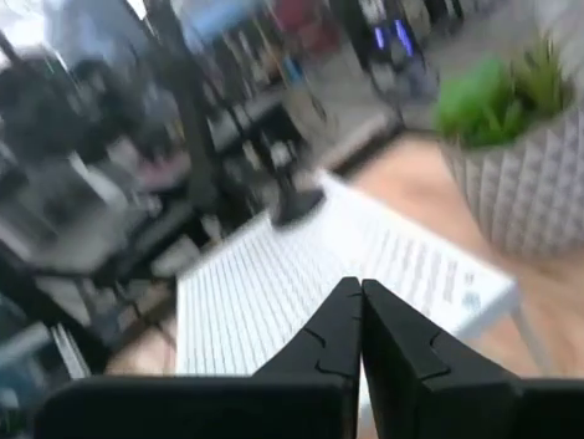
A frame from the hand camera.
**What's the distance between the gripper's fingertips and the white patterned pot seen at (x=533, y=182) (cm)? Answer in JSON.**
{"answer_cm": 29.5}

